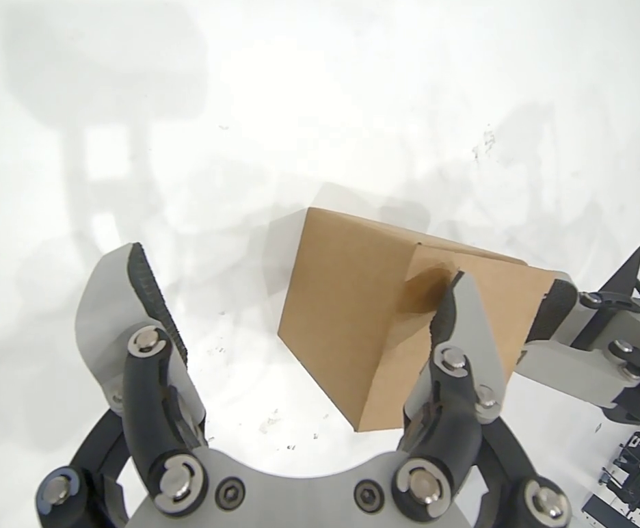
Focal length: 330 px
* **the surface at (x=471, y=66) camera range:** 8.2 in
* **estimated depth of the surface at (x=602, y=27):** 10.6 in
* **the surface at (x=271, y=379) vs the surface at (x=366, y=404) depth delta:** 3.0 in
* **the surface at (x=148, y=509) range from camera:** 2.1 in
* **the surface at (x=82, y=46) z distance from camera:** 4.3 in
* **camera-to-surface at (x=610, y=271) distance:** 17.2 in
